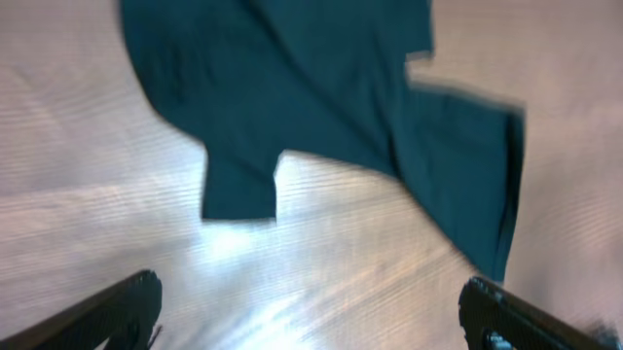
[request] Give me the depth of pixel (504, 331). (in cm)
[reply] About 7.4 centimeters.
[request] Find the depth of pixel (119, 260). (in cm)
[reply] About 31.2 centimeters.
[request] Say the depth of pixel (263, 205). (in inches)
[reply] About 14.5 inches.
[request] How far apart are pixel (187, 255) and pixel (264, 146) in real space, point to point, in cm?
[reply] About 14.9 centimeters.
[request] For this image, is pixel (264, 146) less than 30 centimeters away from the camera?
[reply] No.
